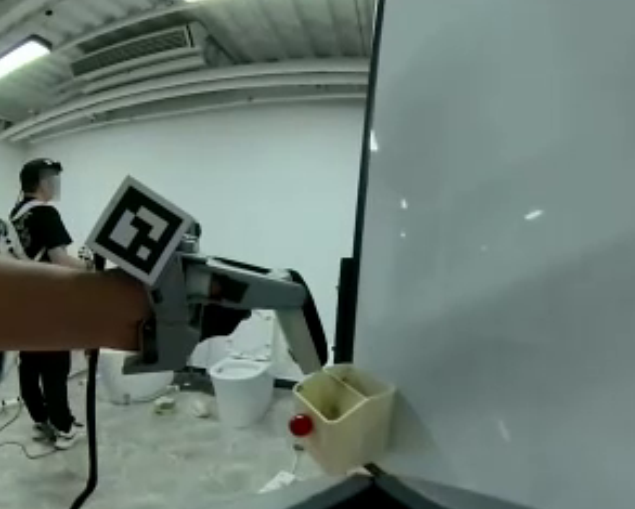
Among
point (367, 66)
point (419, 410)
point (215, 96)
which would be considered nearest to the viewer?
point (419, 410)

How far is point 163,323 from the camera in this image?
0.276 m

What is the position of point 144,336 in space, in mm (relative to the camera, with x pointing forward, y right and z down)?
(279, -158, 69)

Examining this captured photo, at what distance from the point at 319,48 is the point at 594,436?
3.081m

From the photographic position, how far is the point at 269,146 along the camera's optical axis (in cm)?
285.8

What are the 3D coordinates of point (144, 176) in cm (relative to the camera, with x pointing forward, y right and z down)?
(312.6, -168.4, -78.8)

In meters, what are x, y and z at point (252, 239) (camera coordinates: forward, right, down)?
(2.866, -0.559, -0.135)

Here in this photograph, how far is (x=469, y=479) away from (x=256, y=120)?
10.043ft

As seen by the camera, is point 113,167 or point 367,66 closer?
point 367,66

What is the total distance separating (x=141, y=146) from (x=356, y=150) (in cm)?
210.1

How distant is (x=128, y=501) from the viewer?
47.92 inches

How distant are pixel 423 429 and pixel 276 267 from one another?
8.267ft

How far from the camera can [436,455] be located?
31.9 centimetres

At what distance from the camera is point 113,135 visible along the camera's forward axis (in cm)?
324.2

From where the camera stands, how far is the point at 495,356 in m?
0.276

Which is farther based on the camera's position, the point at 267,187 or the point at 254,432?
the point at 267,187

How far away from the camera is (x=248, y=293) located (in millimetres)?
294

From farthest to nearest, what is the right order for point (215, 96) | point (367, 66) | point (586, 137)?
point (215, 96) > point (367, 66) > point (586, 137)

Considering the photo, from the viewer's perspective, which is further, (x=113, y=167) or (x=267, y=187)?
(x=113, y=167)

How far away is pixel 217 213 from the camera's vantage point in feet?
9.648

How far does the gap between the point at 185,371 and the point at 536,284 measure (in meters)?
3.171

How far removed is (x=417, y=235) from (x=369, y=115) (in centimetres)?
22.5

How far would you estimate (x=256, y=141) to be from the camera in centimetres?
288.4
